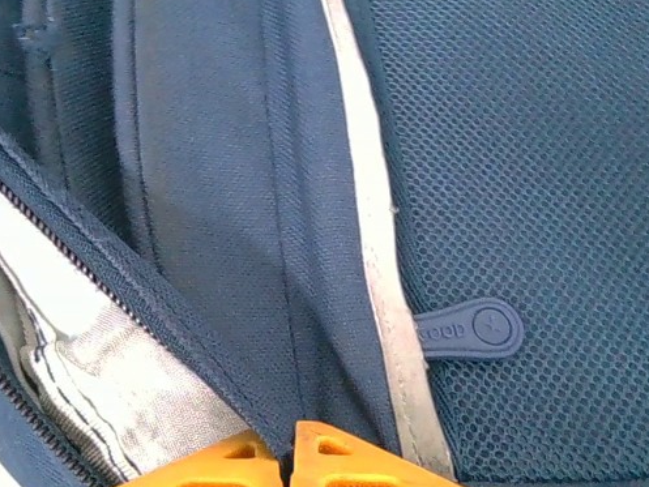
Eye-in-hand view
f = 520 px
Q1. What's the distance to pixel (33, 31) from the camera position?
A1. 0.128 meters, roughly.

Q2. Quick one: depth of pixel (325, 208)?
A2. Somewhere near 0.119 meters.

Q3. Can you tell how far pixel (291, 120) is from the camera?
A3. The depth is 0.128 meters.

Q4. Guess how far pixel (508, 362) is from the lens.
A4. I'd estimate 0.115 meters.

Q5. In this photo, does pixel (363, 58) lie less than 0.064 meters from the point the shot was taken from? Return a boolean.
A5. False

